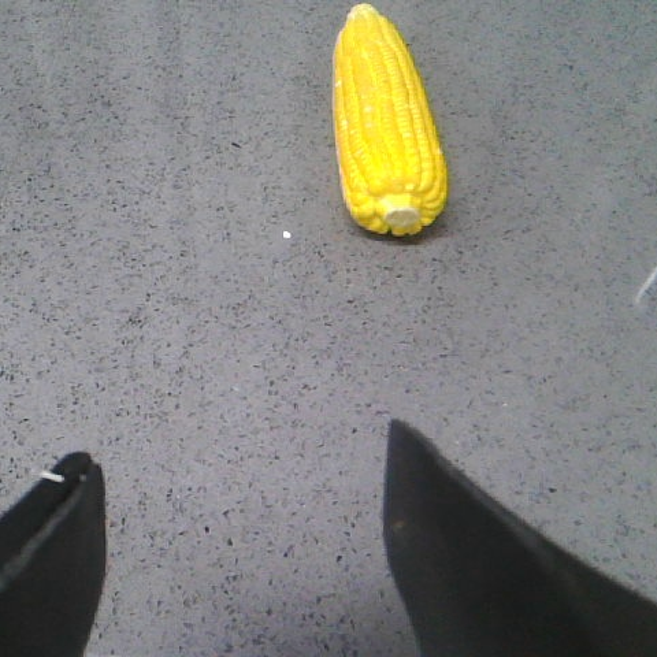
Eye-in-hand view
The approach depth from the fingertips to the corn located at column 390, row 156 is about 23.3 cm.
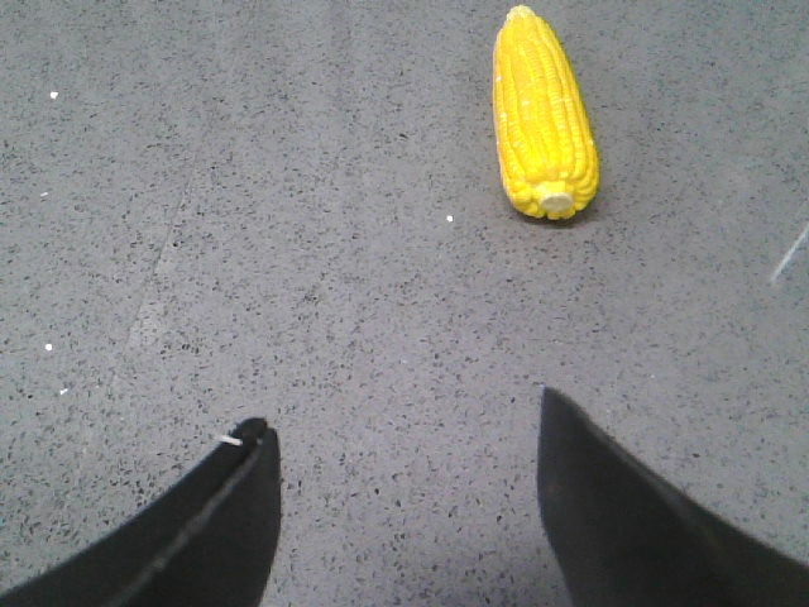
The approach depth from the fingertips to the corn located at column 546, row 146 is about 23.4 cm.
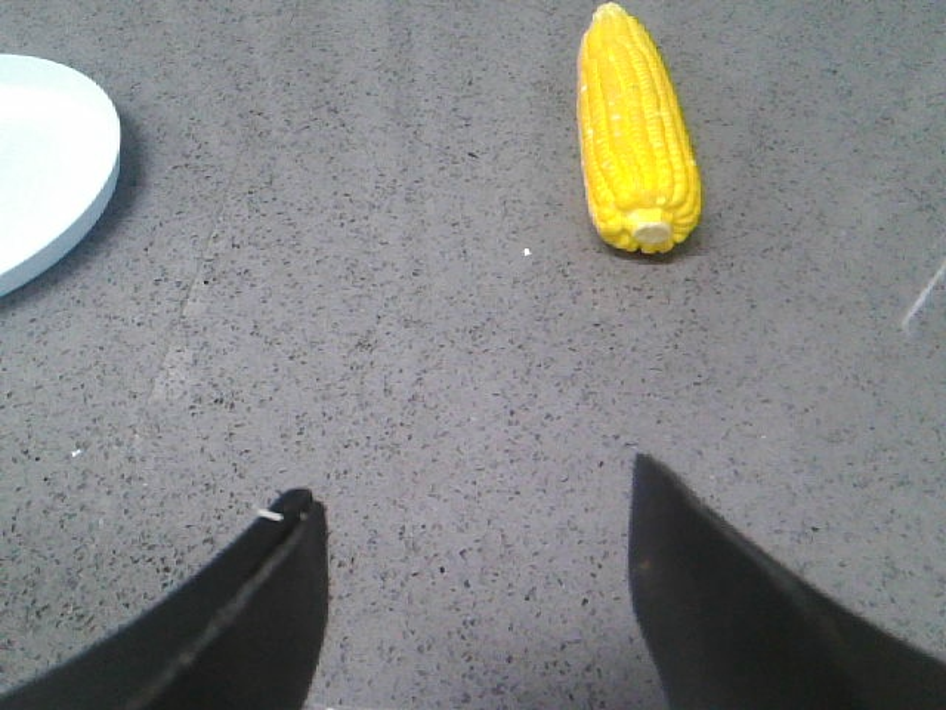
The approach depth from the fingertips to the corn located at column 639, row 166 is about 23.5 cm.
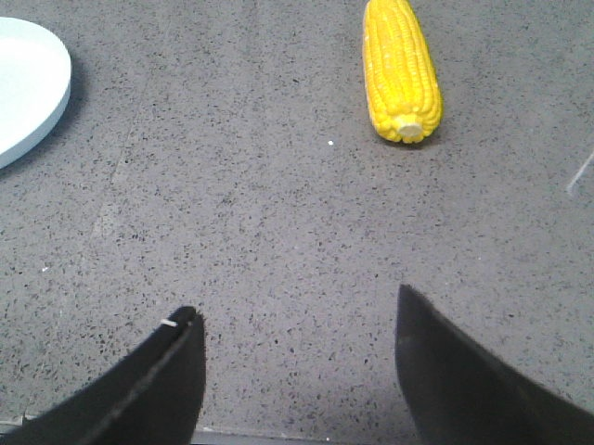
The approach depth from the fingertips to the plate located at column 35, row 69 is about 30.0 cm.
